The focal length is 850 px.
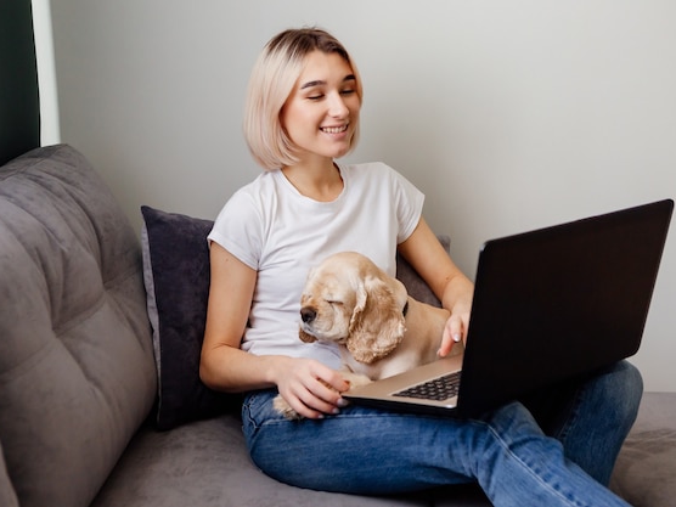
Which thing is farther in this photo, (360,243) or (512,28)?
(512,28)

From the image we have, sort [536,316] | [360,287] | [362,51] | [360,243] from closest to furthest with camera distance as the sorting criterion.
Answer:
[536,316] → [360,287] → [360,243] → [362,51]

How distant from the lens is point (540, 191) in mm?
2321

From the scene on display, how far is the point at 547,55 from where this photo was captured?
7.33 feet

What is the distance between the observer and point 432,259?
191 cm

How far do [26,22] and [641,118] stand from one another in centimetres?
156

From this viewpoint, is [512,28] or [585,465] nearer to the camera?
[585,465]

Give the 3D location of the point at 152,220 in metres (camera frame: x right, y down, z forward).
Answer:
(-0.38, -0.07, 1.73)

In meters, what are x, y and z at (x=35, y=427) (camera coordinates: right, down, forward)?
(-0.43, 0.25, 1.22)

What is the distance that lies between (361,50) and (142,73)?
0.56 meters

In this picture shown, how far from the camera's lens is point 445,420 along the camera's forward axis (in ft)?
4.47

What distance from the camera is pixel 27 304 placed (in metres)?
1.27

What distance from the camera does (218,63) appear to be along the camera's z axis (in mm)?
2135

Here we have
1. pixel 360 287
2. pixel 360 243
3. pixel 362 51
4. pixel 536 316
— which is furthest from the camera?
pixel 362 51

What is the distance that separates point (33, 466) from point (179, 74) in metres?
1.19

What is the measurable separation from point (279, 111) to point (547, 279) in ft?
2.39

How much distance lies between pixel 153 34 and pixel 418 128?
0.72 metres

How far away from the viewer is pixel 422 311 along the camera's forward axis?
1.61 m

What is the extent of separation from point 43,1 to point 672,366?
77.7 inches

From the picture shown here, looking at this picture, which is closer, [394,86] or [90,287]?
[90,287]

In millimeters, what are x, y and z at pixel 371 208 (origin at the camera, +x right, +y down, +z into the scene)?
(72, -97, 1828)

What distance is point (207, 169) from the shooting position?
219cm

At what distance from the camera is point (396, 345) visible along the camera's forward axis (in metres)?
1.52
